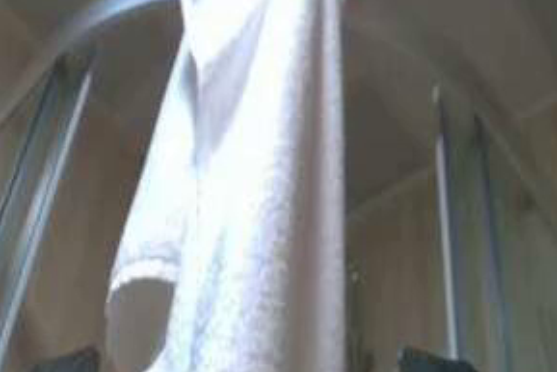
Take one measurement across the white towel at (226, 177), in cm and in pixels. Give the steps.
Actual size ≈ 20.5 cm
Endpoints: (144, 176), (342, 180)
Size in pixels = sqrt((342 - 144)^2 + (180 - 176)^2) = 198 px
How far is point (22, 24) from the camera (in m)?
1.437
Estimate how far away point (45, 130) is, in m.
0.905
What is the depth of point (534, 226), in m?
0.945
